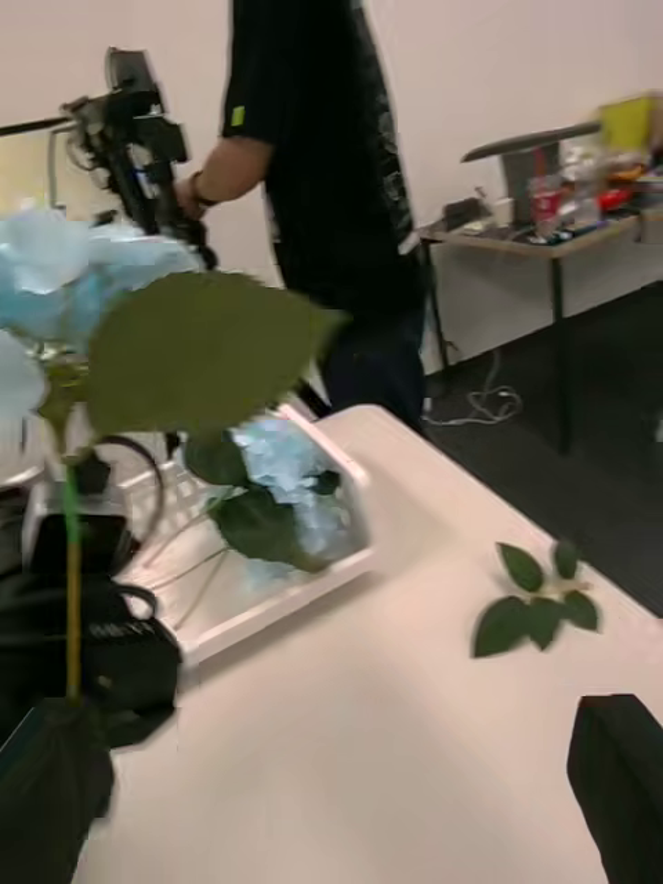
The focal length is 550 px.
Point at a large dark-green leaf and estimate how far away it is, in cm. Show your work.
Location: (254, 522)
Endpoints: (242, 553), (296, 522)
Span in the image = √((296 - 242)² + (553 - 522)²) = 62 px
Physical span ≈ 6.6 cm
Distance from the camera = focal length × physical span / span in the image = 550 × 6.6 / 62 = 58.5 cm
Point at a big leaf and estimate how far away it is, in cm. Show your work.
Location: (213, 459)
Endpoints: (184, 459), (242, 459)
Span in the image = 242 - 184 = 58 px
Physical span ≈ 6.6 cm
Distance from the camera = focal length × physical span / span in the image = 550 × 6.6 / 58 = 62.6 cm
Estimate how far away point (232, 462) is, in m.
0.60
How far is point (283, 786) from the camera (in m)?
0.45
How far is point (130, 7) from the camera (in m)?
1.59
